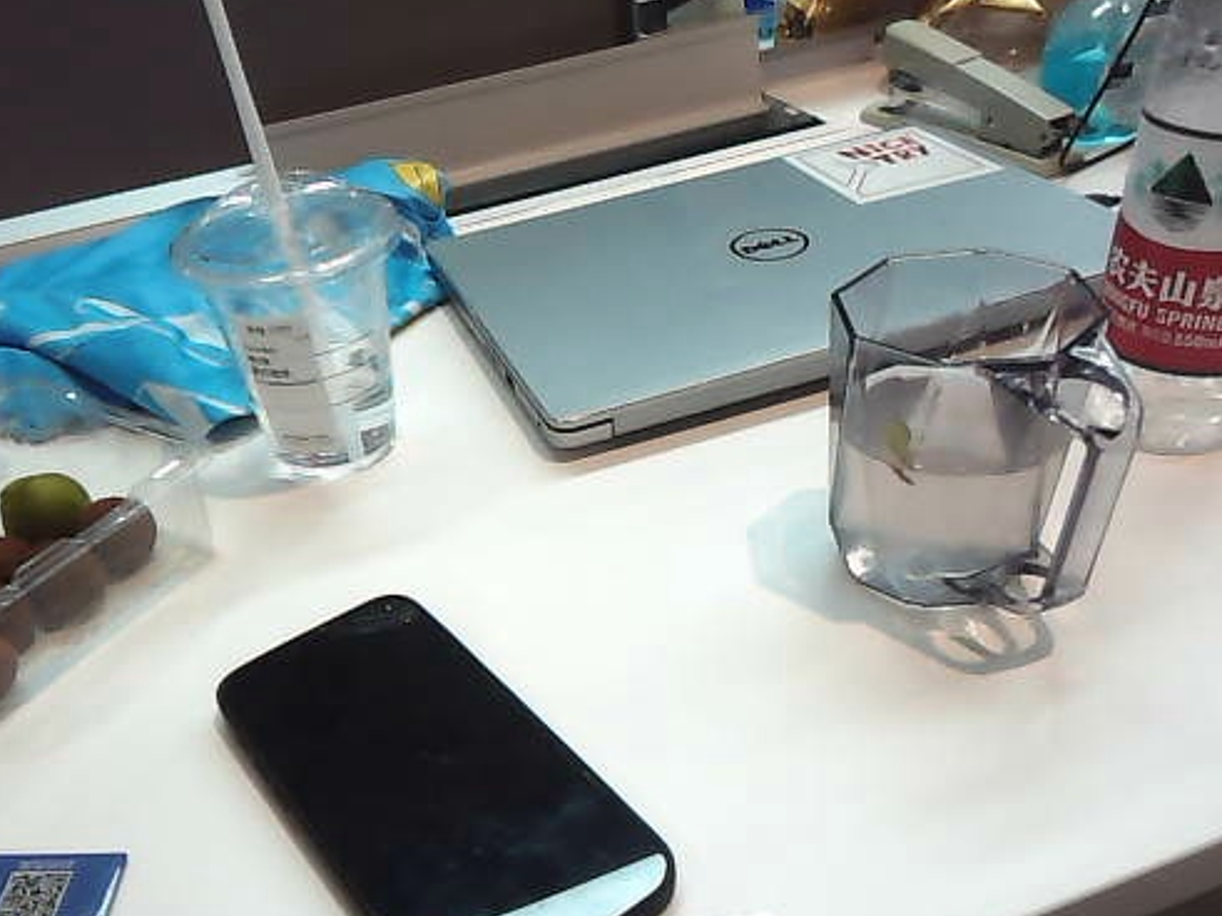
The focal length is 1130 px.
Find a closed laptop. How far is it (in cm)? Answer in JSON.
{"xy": [767, 257], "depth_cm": 58.6}
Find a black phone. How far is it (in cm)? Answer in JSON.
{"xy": [446, 797], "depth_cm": 34.5}
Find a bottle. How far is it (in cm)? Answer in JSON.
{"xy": [1195, 275], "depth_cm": 41.3}
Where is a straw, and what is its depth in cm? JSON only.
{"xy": [240, 93], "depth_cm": 47.9}
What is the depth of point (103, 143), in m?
0.770
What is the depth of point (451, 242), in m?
0.654
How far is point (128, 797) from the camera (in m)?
0.373
